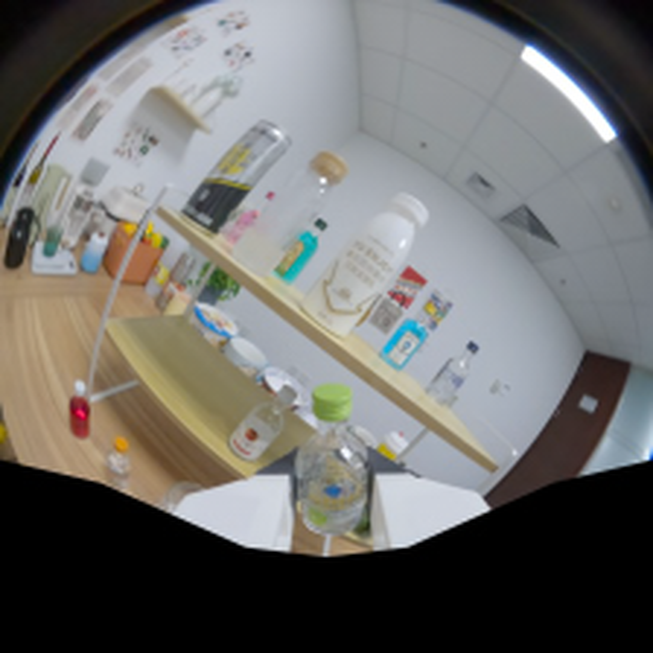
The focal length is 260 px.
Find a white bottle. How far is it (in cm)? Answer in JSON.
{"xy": [368, 263], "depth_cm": 20.6}
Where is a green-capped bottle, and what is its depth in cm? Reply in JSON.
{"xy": [333, 473], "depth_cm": 9.5}
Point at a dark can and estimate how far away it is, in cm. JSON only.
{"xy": [234, 179], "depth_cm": 21.7}
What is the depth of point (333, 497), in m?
0.093
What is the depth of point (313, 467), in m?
0.098
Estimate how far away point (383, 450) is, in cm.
65.7
